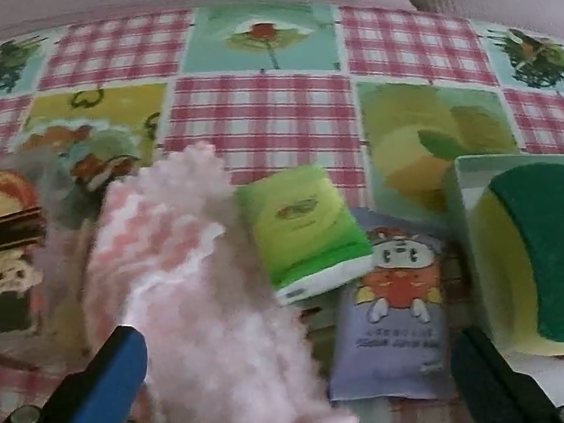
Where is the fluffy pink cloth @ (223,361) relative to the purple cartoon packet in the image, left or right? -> Left.
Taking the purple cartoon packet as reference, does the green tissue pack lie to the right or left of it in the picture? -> Left.
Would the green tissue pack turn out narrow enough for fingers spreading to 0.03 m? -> No.
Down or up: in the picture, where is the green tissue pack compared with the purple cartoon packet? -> Up.
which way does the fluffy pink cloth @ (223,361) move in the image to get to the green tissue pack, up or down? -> Up.
